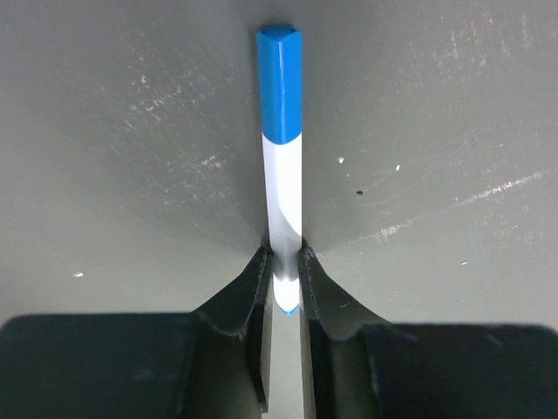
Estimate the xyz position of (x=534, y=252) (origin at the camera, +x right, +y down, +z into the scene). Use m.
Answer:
(0.115, 0.020, 0.155)

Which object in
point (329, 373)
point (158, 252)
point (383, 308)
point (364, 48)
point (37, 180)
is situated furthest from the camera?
point (383, 308)

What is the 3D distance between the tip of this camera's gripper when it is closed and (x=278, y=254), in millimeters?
12

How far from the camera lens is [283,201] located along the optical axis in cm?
12.0

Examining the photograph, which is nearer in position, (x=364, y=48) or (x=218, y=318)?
(x=218, y=318)

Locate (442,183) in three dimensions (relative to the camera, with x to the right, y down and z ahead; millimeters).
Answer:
(60, -10, 128)

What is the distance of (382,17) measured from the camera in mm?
92

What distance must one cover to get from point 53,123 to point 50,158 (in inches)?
0.58

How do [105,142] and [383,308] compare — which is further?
[383,308]

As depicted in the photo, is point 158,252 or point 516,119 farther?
point 158,252

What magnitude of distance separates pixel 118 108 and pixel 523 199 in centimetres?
15.3

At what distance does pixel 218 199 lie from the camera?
0.427 feet

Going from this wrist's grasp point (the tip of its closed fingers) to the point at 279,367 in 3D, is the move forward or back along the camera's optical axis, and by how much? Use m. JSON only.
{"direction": "forward", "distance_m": 0.072}

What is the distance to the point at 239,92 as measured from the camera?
0.104 metres

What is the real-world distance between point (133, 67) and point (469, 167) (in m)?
0.117

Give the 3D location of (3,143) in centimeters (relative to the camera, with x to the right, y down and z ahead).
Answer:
(-9.4, -2.2, 11.3)

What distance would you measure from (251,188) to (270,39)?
0.179 feet

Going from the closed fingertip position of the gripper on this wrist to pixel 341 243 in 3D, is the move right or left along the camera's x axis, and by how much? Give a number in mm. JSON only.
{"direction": "right", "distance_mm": 24}

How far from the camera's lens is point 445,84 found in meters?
0.104

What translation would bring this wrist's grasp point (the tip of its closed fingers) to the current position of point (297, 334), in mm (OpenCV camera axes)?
(7, 53, 46)

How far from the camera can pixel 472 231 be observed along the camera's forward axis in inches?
5.71

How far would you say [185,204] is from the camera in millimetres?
131

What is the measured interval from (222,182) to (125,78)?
45 millimetres

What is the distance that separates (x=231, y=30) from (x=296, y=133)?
3.4 cm

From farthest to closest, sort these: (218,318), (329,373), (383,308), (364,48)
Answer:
(383,308), (364,48), (218,318), (329,373)

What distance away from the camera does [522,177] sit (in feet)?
0.418

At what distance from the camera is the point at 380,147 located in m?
0.118
